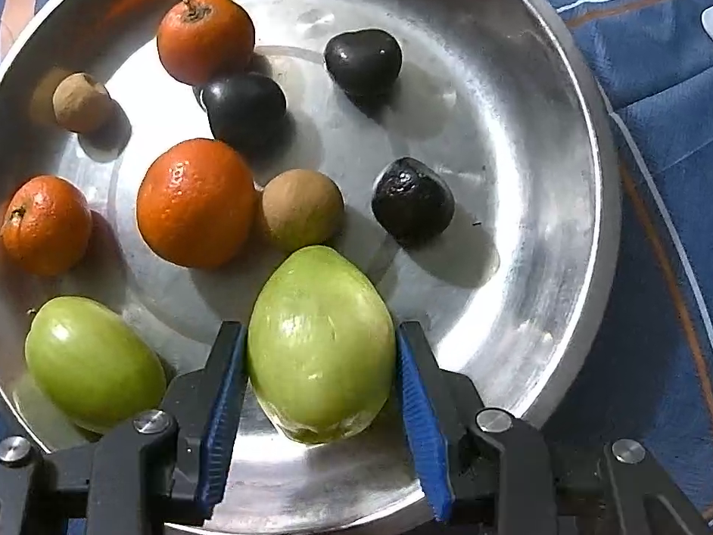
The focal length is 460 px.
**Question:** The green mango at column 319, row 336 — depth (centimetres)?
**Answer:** That's 9.9 cm.

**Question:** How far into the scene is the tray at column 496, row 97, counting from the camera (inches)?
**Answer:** 5.8 in from the camera.

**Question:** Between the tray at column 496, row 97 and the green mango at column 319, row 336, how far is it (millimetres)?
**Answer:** Approximately 104 mm.

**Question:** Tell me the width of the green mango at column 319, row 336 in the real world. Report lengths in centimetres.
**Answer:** Around 3.5 cm, I'd say.

